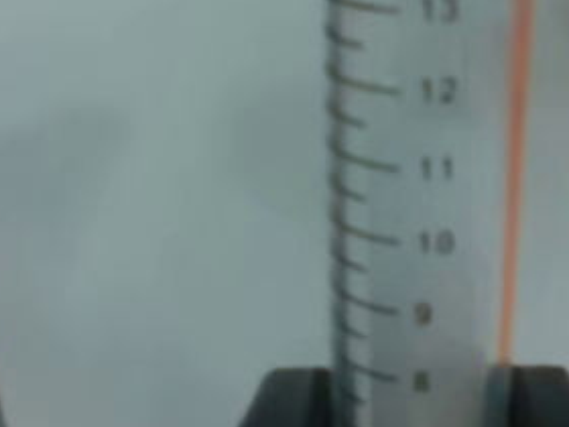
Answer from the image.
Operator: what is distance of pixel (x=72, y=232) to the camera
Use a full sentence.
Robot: The distance from the camera to pixel (x=72, y=232) is 36.9 centimeters.
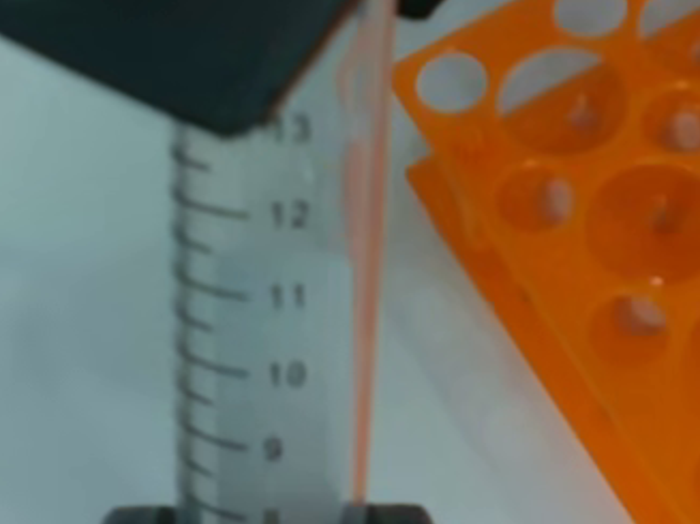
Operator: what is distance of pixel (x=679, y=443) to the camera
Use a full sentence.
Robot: The distance from the camera to pixel (x=679, y=443) is 28.5 centimeters.
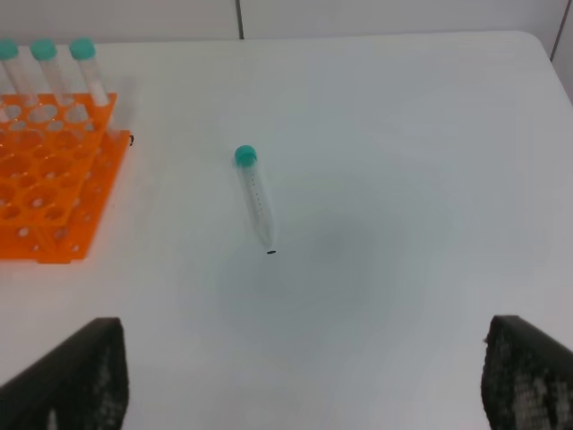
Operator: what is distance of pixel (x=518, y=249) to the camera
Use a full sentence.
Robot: The distance from the camera to pixel (x=518, y=249) is 47.0 centimeters.
